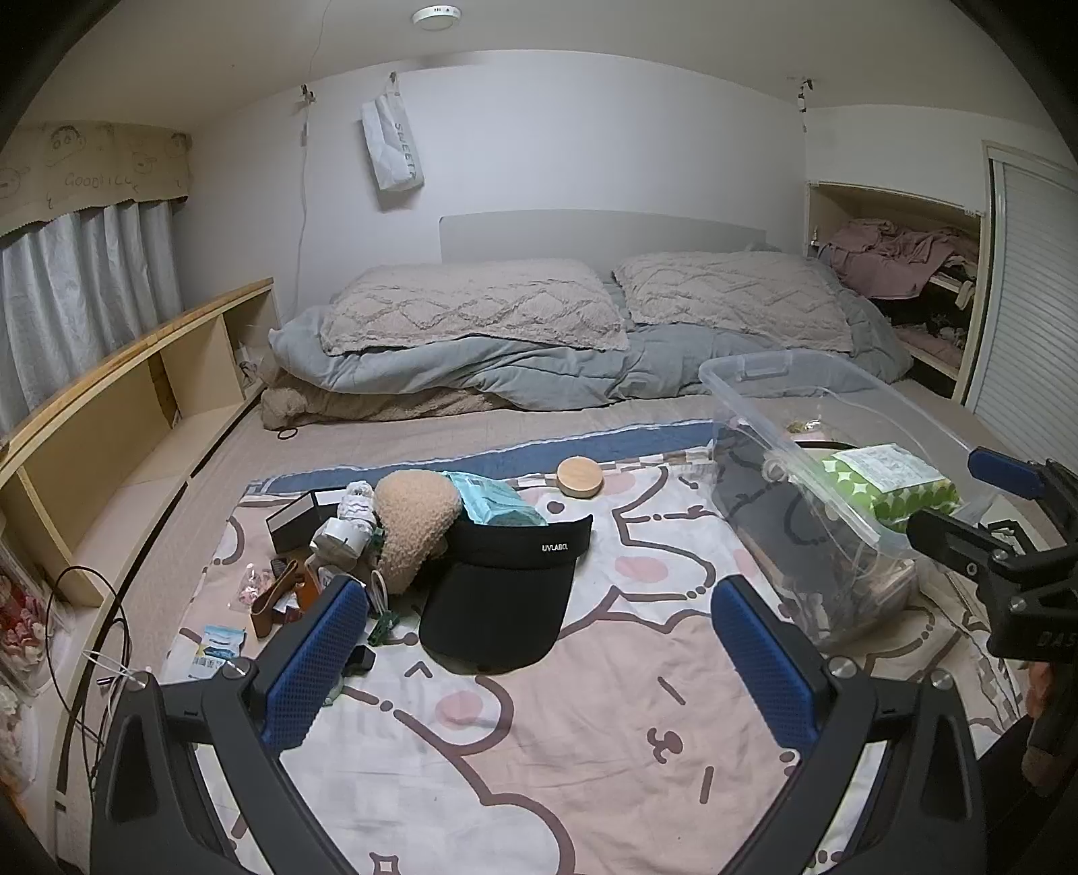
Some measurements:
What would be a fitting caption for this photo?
A gripper reaches over a bedroom spread scattered with small items, with pillows and bedding behind.
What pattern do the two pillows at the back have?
They have a raised, diamond-like crisscross pattern.
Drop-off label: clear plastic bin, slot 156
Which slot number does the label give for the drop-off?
Slot 156
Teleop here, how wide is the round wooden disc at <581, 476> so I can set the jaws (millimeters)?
Roughly 69 mm.
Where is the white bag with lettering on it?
It is hanging on the wall above the bed.
